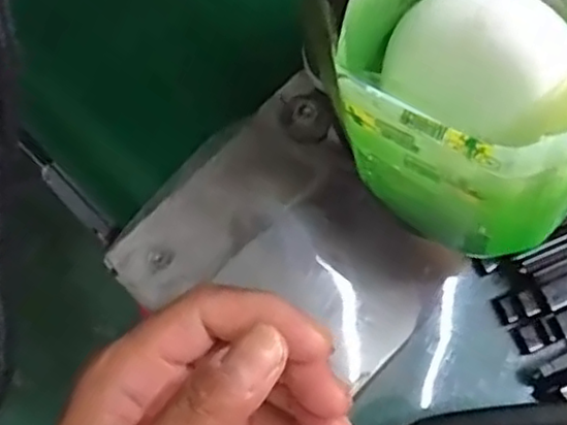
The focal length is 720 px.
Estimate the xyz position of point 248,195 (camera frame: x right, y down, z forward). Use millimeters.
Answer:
(-15, -7, 299)

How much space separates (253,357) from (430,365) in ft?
0.335

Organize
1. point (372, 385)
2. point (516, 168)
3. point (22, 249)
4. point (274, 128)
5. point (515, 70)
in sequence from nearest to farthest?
point (516, 168) < point (515, 70) < point (372, 385) < point (274, 128) < point (22, 249)

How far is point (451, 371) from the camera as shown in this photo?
10.87 inches

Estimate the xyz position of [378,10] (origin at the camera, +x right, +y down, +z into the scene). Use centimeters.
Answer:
(2.7, -5.8, 20.7)

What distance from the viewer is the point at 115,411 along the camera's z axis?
0.699 ft

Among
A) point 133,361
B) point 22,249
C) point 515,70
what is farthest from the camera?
point 22,249

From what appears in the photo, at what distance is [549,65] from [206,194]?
0.496 ft

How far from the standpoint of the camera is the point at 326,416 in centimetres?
22.0

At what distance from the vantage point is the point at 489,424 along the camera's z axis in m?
0.238

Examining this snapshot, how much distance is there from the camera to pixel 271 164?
0.998 ft

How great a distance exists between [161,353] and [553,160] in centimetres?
12.5

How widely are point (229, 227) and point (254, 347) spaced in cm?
9.8

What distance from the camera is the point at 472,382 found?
0.900 ft

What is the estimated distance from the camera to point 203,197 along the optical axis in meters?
0.298

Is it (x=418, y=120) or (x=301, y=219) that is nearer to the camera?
(x=418, y=120)

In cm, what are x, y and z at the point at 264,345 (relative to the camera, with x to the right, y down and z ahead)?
(-0.5, 3.7, 20.2)

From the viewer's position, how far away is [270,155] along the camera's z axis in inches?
12.00

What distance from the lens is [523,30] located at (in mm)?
195

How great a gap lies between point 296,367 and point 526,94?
0.347 feet

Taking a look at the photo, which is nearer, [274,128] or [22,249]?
[274,128]

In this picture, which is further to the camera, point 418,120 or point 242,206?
point 242,206

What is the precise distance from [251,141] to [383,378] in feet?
0.364
